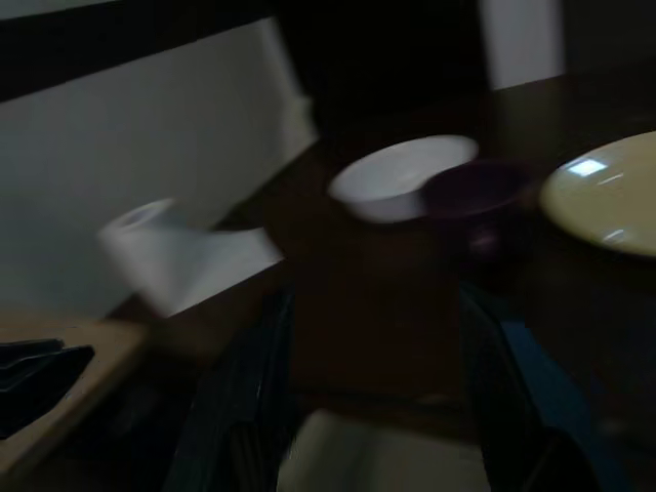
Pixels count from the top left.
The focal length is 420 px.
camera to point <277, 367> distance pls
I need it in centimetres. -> 8.1
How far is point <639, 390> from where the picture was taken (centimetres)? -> 21.2
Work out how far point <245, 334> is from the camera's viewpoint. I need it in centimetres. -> 8.4
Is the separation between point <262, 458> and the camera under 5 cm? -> nope
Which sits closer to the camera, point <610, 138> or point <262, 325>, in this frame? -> point <262, 325>
